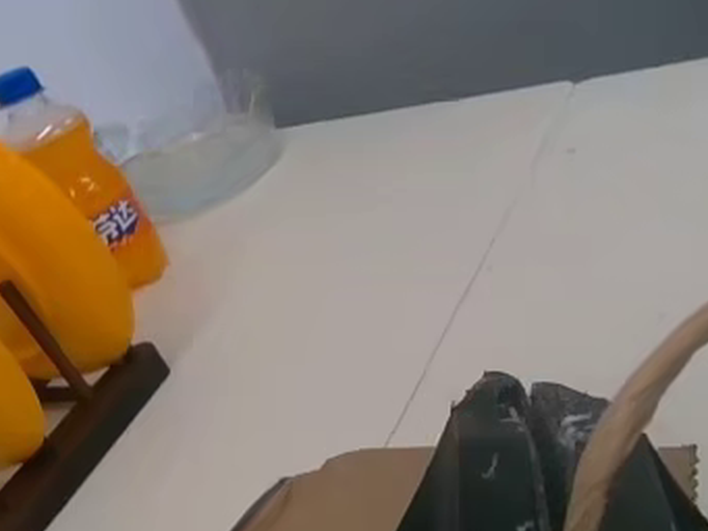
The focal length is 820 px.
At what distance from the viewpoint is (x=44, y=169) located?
20.67 inches

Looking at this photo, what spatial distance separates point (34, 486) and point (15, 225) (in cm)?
12.0

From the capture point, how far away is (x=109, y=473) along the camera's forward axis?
1.341ft

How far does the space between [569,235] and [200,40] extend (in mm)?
513

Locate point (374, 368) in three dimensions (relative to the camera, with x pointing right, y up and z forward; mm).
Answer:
(10, -51, 399)

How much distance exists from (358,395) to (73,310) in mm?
142

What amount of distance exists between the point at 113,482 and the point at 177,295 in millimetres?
169

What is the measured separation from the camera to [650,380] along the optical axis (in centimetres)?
7.4

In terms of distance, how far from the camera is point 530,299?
399mm

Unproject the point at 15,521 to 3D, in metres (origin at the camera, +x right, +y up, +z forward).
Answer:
(-0.151, -0.116, 0.379)

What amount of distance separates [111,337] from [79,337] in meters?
0.014

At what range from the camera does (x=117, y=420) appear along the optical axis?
433mm

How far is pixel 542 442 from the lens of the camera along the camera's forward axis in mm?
73

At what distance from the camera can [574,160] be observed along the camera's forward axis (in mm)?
509

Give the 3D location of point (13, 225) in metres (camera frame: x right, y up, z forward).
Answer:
(-0.148, 0.016, 0.382)

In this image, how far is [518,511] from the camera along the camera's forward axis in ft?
0.209

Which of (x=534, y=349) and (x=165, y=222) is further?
(x=165, y=222)

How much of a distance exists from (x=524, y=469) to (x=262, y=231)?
527 mm

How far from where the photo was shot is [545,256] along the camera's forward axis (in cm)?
42.7
